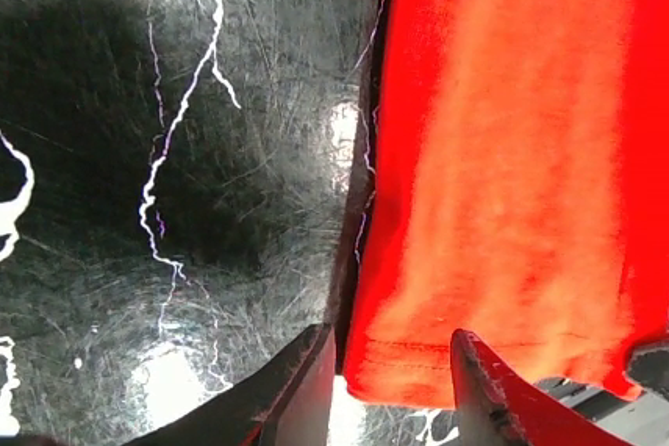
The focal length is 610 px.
<question>Relative to where the hand is now, is the red cloth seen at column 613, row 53 left or right?
(1) left
(2) right</question>
<answer>(2) right</answer>
